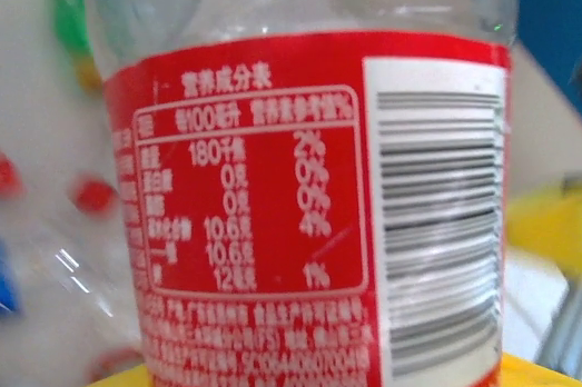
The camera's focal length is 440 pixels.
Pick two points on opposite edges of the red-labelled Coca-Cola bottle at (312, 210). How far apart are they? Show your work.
Physical span ≈ 5.2 cm
Edges: (125, 210), (503, 210)
Span in the image = 503 - 125 = 378 px
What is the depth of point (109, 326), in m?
0.331
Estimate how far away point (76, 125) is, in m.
0.383
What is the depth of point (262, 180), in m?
0.049
